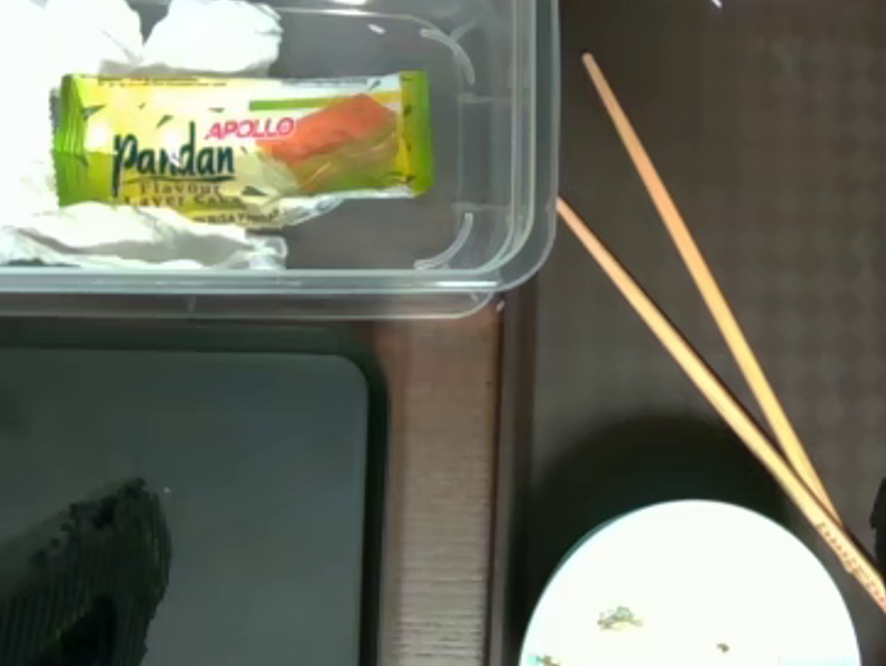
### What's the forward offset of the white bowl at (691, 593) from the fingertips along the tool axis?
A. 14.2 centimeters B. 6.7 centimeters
A. 14.2 centimeters

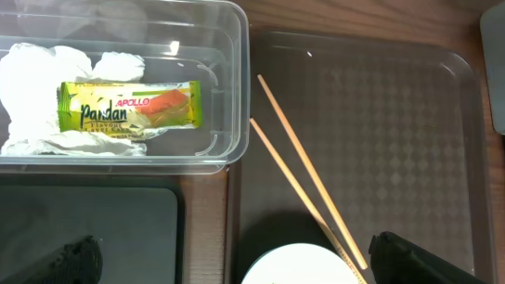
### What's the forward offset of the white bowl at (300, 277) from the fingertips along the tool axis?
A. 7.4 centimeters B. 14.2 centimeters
B. 14.2 centimeters

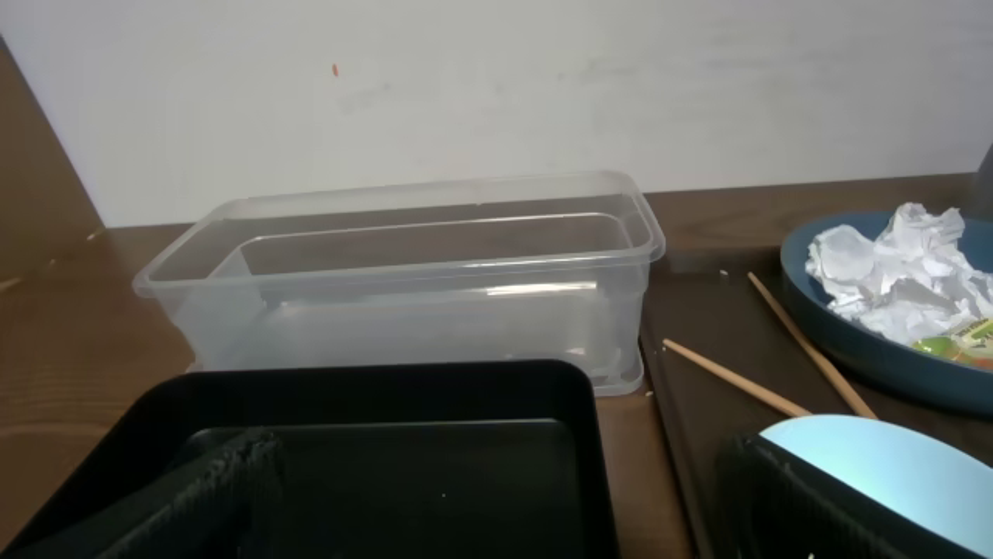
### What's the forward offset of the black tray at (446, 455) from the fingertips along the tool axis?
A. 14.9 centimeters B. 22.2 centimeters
A. 14.9 centimeters

